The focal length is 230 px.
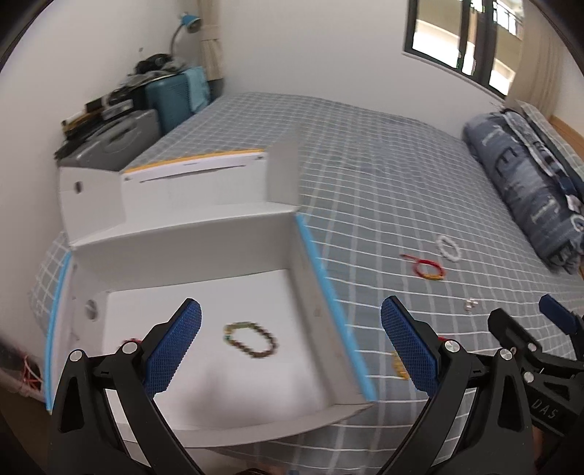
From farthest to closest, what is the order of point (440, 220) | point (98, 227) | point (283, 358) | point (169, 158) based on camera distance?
point (169, 158)
point (440, 220)
point (98, 227)
point (283, 358)

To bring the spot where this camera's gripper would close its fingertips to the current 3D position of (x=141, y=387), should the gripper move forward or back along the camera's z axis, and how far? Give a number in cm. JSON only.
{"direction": "back", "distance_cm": 8.5}

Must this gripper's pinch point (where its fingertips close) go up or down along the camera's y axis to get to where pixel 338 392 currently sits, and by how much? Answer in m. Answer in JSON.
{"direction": "down", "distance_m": 0.136}

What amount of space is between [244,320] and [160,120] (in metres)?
0.96

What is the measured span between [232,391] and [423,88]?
54.82 inches

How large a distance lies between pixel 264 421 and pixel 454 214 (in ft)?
2.25

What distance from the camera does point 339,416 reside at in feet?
0.47

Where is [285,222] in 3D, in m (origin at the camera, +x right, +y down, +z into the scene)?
(-0.007, -0.022, 0.286)

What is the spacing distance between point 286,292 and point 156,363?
27.5cm

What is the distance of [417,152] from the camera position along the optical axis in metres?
0.80

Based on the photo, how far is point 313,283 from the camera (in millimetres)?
240

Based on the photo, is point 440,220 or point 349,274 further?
point 440,220

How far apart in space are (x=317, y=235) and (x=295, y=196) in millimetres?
153

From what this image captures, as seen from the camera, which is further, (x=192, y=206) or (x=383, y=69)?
(x=383, y=69)

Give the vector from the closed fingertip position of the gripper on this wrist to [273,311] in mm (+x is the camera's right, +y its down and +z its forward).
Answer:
(-25, 67, 179)

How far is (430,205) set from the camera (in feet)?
1.81

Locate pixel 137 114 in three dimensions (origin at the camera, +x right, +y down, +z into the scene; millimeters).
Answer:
(-634, -520, 656)

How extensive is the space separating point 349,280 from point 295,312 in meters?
0.11

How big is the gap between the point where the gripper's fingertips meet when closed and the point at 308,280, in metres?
0.13

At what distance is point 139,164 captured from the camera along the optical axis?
587 mm

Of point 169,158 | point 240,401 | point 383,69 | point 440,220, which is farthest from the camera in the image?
point 383,69

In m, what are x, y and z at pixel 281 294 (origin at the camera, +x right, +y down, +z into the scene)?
(-0.015, 0.081, 0.330)

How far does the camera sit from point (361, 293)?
1.116 feet

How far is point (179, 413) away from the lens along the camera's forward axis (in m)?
0.19

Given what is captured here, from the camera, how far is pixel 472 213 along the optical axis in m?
0.56

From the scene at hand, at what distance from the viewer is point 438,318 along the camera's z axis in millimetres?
306

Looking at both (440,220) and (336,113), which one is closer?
(440,220)
